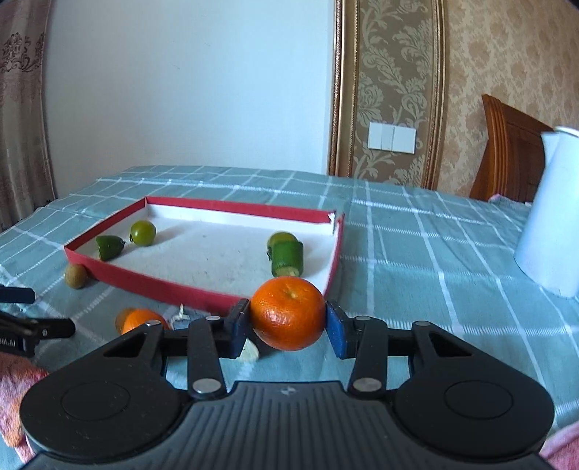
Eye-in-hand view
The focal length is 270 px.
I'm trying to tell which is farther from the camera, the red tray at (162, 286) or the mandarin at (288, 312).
the red tray

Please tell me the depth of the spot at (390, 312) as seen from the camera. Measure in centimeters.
23.9 centimeters from the camera.

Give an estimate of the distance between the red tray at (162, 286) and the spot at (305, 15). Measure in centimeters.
That's roughly 94.0 centimeters.

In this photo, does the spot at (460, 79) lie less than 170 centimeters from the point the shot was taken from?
yes

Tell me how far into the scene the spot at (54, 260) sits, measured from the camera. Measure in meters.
Roughly 0.283 meters from the viewpoint.

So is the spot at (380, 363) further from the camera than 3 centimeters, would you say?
yes

